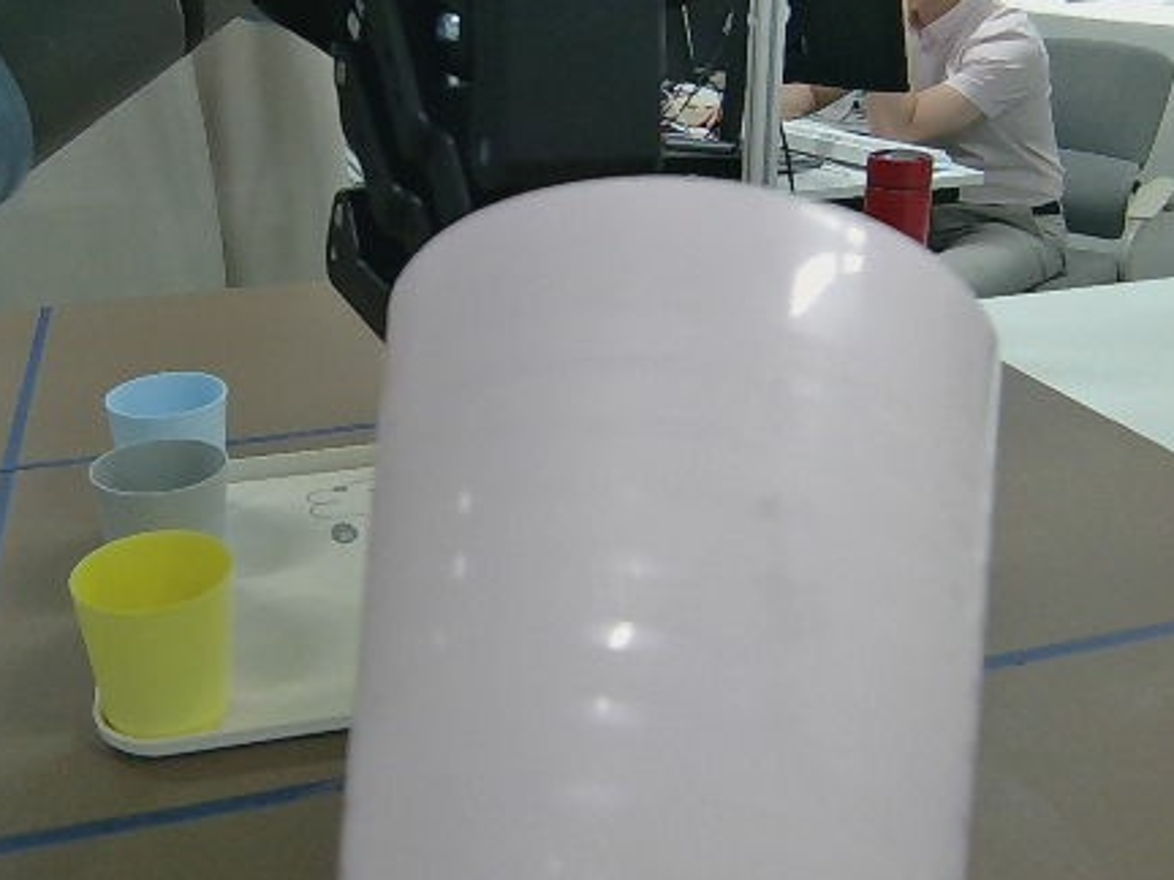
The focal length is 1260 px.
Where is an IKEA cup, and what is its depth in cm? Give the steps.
Pixel: (180, 647)
Endpoints: (150, 533), (150, 737)
Apparent size = 737 − 533 = 204 px
Physical size ≈ 9.7 cm
Distance = focal length × physical size / apparent size = 1260 × 9.7 / 204 = 59.9 cm
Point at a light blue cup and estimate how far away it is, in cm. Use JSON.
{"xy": [164, 406], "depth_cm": 83.3}
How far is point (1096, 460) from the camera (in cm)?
87.4
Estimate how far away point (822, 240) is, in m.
0.14
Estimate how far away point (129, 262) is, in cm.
185.8
